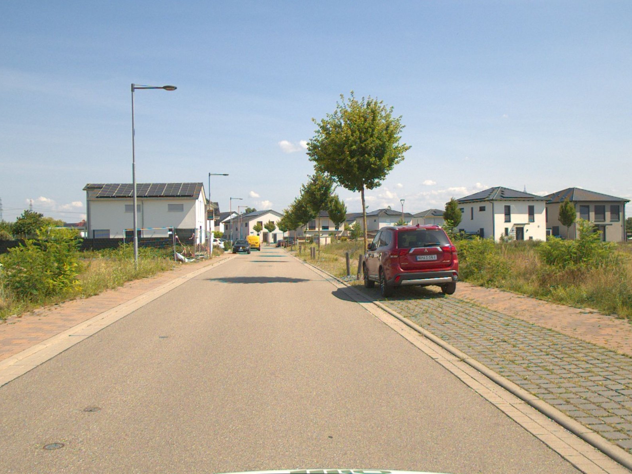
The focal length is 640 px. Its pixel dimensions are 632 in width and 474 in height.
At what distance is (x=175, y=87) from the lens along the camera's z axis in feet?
73.5

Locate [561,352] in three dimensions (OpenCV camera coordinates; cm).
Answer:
(306, 138, 803)

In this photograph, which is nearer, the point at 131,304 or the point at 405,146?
the point at 131,304

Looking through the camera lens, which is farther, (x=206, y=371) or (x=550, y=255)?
(x=550, y=255)

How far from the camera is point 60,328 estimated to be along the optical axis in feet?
33.5

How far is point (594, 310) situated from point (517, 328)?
246cm

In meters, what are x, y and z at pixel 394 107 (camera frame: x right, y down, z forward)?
(2.67, -4.19, 21.73)

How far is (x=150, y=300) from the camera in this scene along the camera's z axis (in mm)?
14983

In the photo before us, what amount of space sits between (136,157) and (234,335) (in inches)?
559

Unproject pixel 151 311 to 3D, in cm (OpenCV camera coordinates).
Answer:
(-331, 143, 1281)

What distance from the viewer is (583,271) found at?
14.2m

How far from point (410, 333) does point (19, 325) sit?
256 inches

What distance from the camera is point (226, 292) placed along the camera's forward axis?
682 inches

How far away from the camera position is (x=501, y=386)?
6.62 metres

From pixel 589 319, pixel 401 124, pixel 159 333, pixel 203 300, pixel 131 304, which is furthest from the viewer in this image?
pixel 401 124

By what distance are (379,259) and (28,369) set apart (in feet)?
30.0

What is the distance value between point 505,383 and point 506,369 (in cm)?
55

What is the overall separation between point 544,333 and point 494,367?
2442mm

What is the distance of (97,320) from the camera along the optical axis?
11244 millimetres

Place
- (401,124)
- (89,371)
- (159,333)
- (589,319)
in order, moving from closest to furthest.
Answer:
(89,371) → (159,333) → (589,319) → (401,124)

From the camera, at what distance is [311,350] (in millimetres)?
8558

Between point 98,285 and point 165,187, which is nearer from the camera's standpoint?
point 98,285

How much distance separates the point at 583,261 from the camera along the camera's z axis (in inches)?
555
